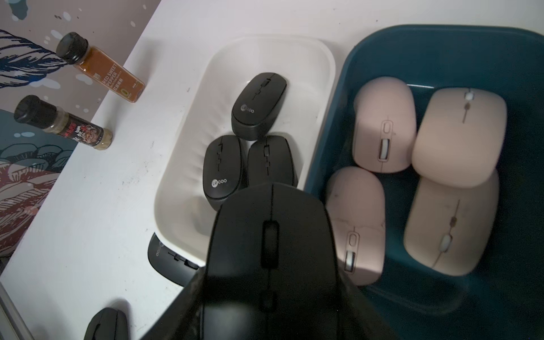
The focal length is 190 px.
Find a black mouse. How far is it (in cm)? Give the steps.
Location: (255, 109)
Opposite edges: (241, 138), (274, 73)
Size in pixels = √((274 - 241)² + (138 - 73)²) = 73 px
True size ≈ 9.5 cm
Depth = focal length · true size / size in pixels = 190 · 9.5 / 73 = 24.7 cm
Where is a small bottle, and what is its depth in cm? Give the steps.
Location: (80, 54)
Opposite edges: (93, 78), (108, 56)
Size in pixels = √((108 - 93)² + (78 - 56)²) = 27 px
True size ≈ 4.0 cm
Depth = focal length · true size / size in pixels = 190 · 4.0 / 27 = 28.1 cm
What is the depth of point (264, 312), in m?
0.070
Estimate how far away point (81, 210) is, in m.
0.335
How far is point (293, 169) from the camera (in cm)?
22.1
